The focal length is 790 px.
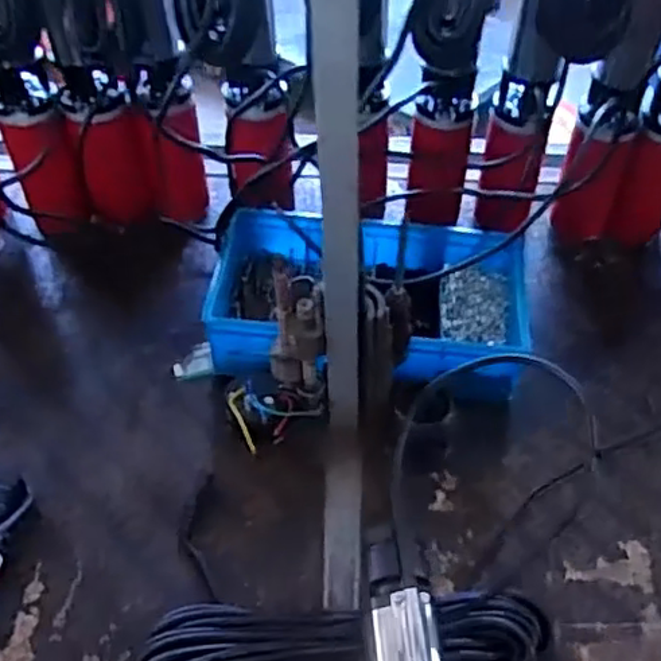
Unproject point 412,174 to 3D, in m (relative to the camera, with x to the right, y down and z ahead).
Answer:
(0.108, -0.198, 1.045)

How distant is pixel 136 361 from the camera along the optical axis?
3.092 feet

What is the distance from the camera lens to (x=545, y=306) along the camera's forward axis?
3.322ft

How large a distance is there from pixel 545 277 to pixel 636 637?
50.6cm

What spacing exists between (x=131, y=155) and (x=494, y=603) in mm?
731

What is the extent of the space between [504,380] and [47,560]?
0.524m

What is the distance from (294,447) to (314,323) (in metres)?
0.167

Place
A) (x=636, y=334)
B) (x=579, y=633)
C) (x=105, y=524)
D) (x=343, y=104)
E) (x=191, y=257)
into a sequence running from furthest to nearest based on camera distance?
(x=191, y=257) → (x=636, y=334) → (x=105, y=524) → (x=579, y=633) → (x=343, y=104)

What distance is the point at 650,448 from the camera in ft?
2.750

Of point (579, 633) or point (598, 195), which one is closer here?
point (579, 633)

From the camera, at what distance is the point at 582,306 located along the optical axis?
1.018 meters

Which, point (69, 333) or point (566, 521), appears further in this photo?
point (69, 333)

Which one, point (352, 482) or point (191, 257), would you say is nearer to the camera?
point (352, 482)

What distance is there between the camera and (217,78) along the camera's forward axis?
1030 mm

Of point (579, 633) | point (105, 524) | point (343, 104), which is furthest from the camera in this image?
point (105, 524)

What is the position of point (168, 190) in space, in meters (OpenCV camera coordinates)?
(-0.211, -0.181, 1.091)

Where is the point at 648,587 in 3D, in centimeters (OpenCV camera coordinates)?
(30.7, 24.8, 72.8)

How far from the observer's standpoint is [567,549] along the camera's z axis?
2.451 ft

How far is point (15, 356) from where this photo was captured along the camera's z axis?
955mm

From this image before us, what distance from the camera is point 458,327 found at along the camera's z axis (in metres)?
0.922

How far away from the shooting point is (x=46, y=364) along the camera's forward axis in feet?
3.092

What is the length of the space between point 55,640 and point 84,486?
0.163 meters

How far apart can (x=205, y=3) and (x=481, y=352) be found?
39.6 centimetres
